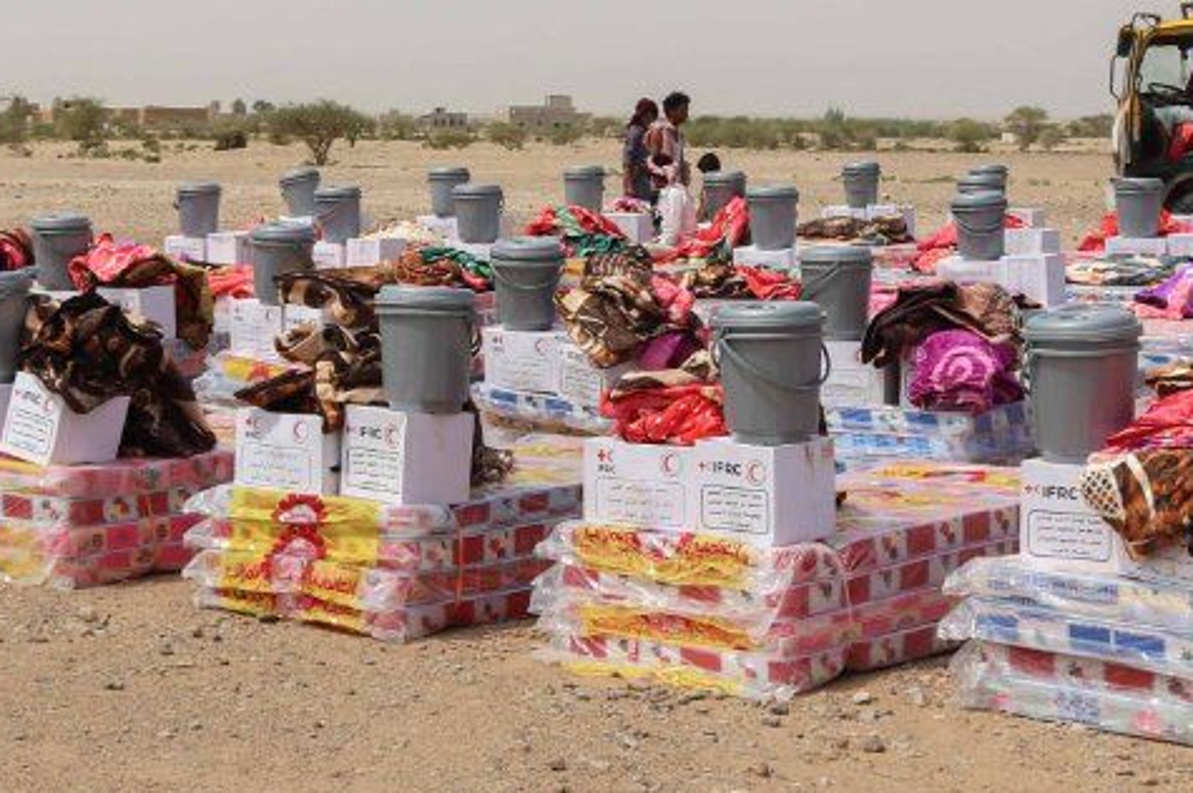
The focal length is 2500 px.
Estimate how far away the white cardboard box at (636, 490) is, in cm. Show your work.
Edges: (581, 484), (691, 484)
Actual size: about 33.2 cm
Apparent size = 691 - 581 = 110 px
Distance = focal length * actual size / apparent size = 2500 * 33.2 / 110 = 754.5 cm
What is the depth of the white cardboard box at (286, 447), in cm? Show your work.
Edges: (233, 452), (340, 452)
Actual size: about 35.9 cm
Apparent size = 340 - 233 = 107 px
Distance = focal length * actual size / apparent size = 2500 * 35.9 / 107 = 838.8 cm
